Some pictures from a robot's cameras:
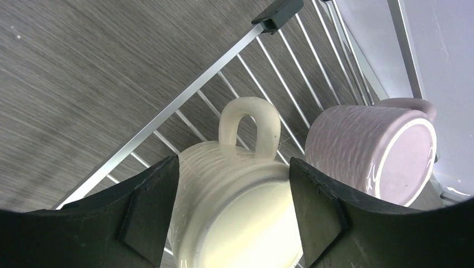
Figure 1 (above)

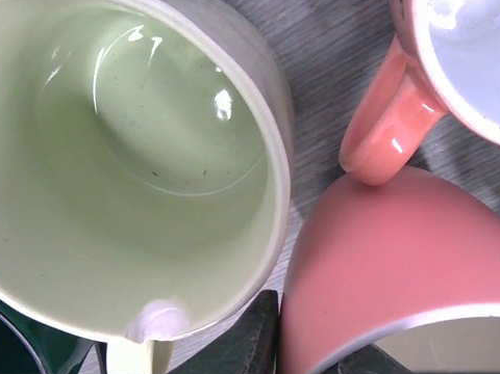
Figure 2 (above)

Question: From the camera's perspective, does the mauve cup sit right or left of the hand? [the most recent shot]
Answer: right

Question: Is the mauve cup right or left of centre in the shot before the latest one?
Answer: right

